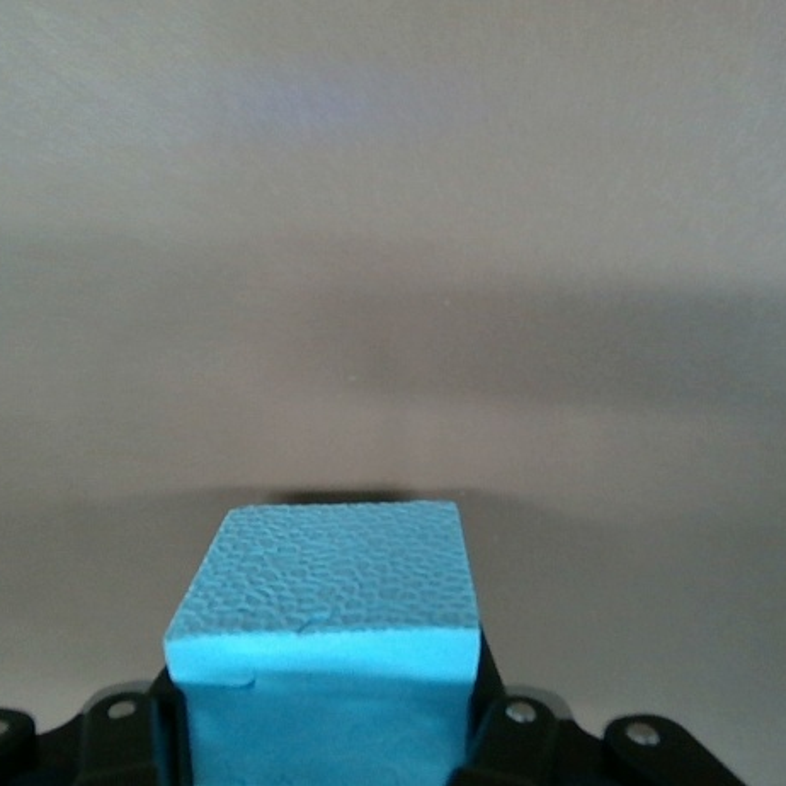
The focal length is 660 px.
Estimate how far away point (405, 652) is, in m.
0.118
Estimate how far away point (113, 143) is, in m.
0.160
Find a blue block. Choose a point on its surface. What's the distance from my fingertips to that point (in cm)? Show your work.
Where the fingertips would meet: pixel (343, 650), depth ≈ 16.4 cm
Blue block: pixel (324, 637), depth ≈ 11.7 cm
Ahead = object depth − fingertip depth = 11.7 − 16.4 = -4.7 cm
Right of the fingertips ≈ 0.0 cm
Down from the fingertips ≈ -1.9 cm
Total distance = √(ahead² + right² + down²) = √((-4.7)² + 0.0² + (-1.9)²) = 5.1 cm
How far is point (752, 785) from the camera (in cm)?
22.2
